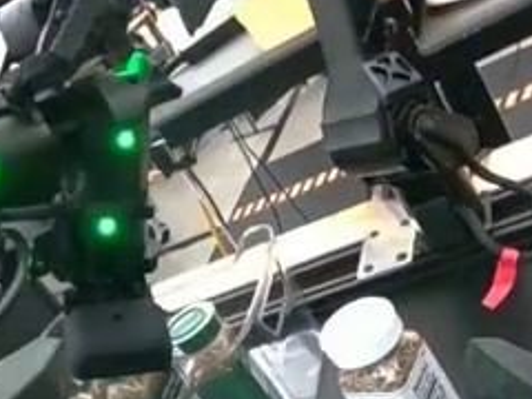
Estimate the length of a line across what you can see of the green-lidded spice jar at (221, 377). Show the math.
Physical size ≈ 4.3 cm
Edge pixels: (196, 392), (250, 361)
Size in pixels = √((250 − 196)² + (392 − 361)²) = 62 px
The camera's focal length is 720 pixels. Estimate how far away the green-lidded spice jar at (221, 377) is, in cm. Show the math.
Distance = focal length × physical size ÷ size in pixels = 720 × 4.3 ÷ 62 = 49.9 cm
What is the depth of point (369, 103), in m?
0.51
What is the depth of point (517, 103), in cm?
226.3
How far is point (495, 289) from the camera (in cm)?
51.8
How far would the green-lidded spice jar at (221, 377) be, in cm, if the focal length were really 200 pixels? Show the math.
Distance = focal length × physical size ÷ size in pixels = 200 × 4.3 ÷ 62 = 13.9 cm
